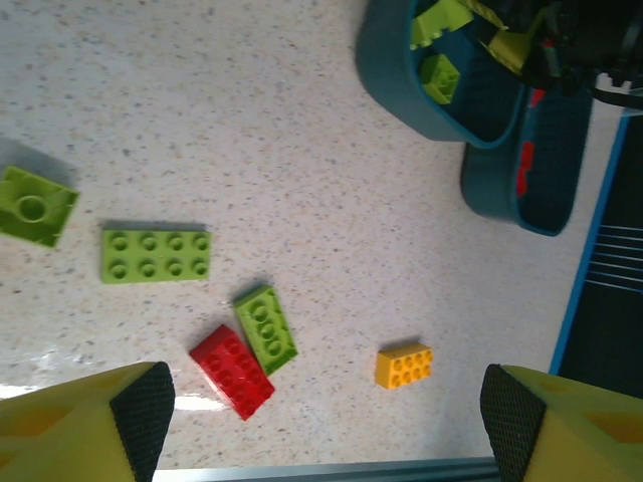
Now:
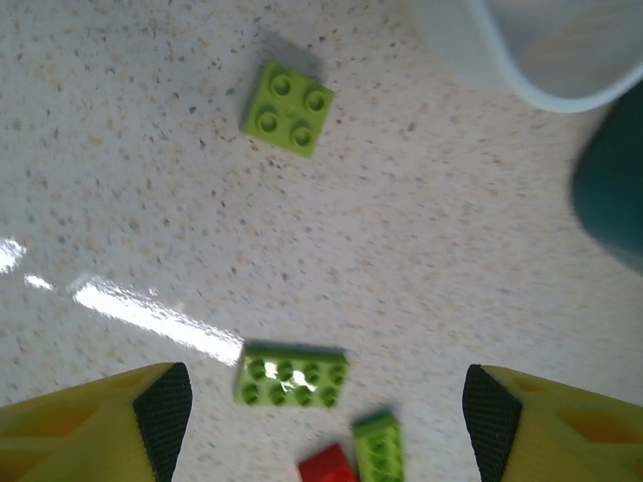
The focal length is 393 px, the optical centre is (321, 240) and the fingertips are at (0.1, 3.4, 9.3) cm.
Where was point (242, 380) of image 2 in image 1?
[106, 258]
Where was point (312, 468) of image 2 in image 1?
[203, 348]
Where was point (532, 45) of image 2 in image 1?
out of view
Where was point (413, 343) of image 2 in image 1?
[267, 214]
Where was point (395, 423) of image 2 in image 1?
[271, 293]
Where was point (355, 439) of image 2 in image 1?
[237, 313]
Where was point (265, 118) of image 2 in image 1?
out of view
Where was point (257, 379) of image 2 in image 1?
[121, 251]
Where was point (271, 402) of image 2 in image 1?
[141, 275]
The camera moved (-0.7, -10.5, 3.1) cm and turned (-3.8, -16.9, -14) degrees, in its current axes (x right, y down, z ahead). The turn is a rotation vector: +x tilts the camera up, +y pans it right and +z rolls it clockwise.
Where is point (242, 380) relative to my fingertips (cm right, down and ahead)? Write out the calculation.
Match in image 1: (106, 258)
Lens distortion: small
Without the rotation = (106, 258) rotated by (3.8, 16.9, 14) degrees = (242, 197)
Shift in y = 197 - 380 = -183 px
Pixels from centre = 197 - 240 = -43 px
Depth = (focal length * move down - pixels from centre * move ahead) / shift = (393 * (-10.5) - (-43) * 3.1) / (-183) = (-4126.5 - (-133.3)) / (-183) = -3993.2 / (-183) = 21.8 cm
Right of the camera = (x - centre x) * depth / focal length = (242 - 321) * 21.8 / 393 = -4.4 cm
Down from the camera = (y - centre y) * depth / focal length = (380 - 240) * 21.8 / 393 = 7.8 cm
From the fingertips = (right, down, depth) - fingertips = (-4.4, 7.8, 21.8) - (0.1, 3.4, 9.3) = (-4.5, 4.4, 12.5) cm
Between the fingers? no
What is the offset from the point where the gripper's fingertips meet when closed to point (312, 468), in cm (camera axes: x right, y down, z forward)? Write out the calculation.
Match in image 1: (203, 348)
Lens distortion: small
Without the rotation = (203, 348) rotated by (3.8, 16.9, 14) degrees = (304, 300)
Shift in y = 300 - 468 = -168 px
Pixels from centre = 300 - 240 = 60 px
Depth = (focal length * move down - pixels from centre * move ahead) / shift = (393 * (-10.5) - 60 * 3.1) / (-168) = (-4126.5 - 186) / (-168) = -4312.5 / (-168) = 25.7 cm
Right of the camera ≈ -0.6 cm
Down from the camera ≈ 15.1 cm
From the fingertips = (right, down, depth) - fingertips = (-0.6, 15.1, 25.7) - (0.1, 3.4, 9.3) = (-0.7, 11.7, 16.4) cm
Between the fingers? no
